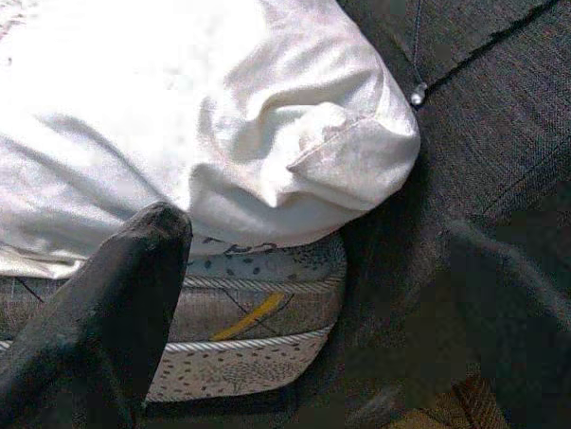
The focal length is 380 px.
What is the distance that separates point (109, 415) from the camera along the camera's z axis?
0.062 metres

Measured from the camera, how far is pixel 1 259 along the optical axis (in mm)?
276

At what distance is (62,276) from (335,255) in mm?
231

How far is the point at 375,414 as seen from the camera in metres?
0.557

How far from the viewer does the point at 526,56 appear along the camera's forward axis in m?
0.213

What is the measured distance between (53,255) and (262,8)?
23.8 centimetres

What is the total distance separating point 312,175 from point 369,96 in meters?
0.088

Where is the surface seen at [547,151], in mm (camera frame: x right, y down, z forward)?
(138, -33, 203)

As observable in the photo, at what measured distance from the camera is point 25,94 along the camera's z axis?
25.6cm

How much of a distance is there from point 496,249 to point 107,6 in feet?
1.078

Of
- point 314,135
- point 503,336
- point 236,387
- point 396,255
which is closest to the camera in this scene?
point 503,336

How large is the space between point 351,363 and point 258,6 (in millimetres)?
338

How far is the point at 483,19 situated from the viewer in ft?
0.799

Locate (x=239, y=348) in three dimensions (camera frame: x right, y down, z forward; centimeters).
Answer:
(-4.2, 12.2, 35.6)

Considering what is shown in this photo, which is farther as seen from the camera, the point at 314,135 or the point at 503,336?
the point at 314,135

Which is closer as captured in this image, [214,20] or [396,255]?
[214,20]

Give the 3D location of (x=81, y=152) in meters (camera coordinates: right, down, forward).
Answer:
(-0.128, -0.039, 0.243)

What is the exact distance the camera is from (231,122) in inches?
9.02

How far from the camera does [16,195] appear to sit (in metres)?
0.256

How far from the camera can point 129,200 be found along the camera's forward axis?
0.248 meters

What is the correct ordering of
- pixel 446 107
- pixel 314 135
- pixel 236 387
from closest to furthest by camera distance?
pixel 314 135 < pixel 446 107 < pixel 236 387

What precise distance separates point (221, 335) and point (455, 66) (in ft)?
0.938

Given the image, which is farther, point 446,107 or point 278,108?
point 446,107
